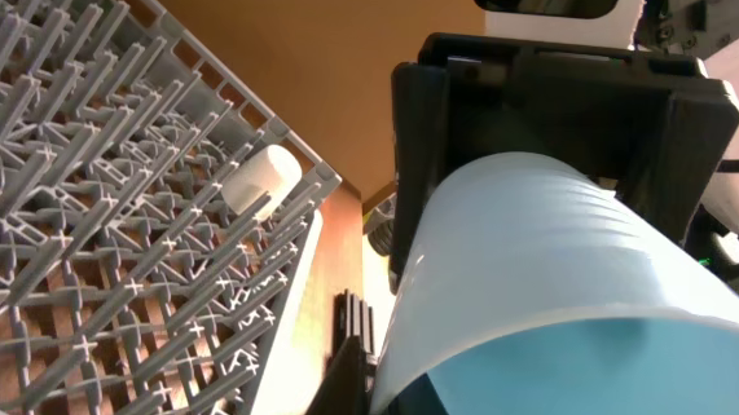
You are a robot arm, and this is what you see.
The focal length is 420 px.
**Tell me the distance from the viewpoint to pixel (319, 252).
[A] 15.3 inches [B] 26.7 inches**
[B] 26.7 inches

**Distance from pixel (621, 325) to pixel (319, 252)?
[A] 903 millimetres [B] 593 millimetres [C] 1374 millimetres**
[B] 593 millimetres

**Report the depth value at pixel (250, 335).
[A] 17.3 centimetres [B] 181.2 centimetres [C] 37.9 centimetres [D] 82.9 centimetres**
[C] 37.9 centimetres

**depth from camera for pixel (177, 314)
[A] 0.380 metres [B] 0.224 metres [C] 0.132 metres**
[A] 0.380 metres

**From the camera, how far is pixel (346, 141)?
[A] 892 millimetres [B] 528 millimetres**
[A] 892 millimetres

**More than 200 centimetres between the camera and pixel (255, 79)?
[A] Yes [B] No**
[B] No

